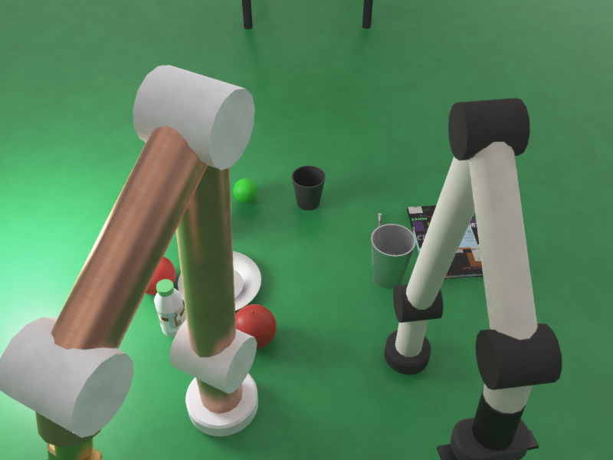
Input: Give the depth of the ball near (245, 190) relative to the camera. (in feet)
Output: 4.7ft.
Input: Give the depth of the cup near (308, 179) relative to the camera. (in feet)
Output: 4.8ft.
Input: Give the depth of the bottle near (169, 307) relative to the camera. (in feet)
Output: 3.8ft.
